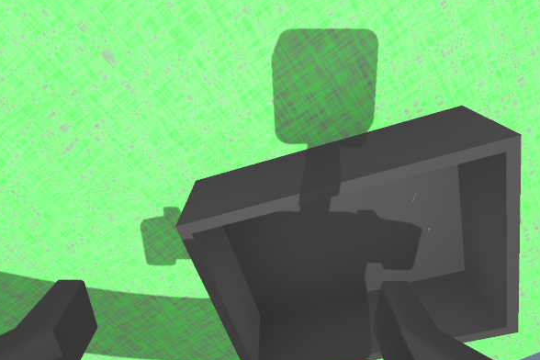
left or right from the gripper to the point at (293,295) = right
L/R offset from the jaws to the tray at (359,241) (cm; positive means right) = +6
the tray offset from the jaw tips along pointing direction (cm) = 8
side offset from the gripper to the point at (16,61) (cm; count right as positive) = -10
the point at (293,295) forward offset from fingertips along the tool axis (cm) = 8
